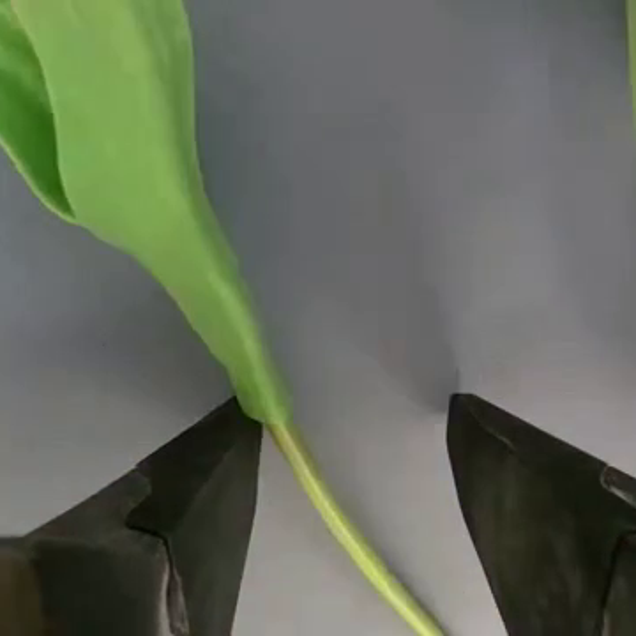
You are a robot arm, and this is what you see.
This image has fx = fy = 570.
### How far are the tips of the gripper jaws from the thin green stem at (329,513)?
Approximately 2.9cm.

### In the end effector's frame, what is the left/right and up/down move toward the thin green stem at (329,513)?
0.3cm to the left; 2.7cm down.

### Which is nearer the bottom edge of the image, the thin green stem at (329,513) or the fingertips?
The thin green stem at (329,513).

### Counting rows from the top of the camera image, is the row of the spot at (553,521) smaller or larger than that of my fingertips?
Larger.

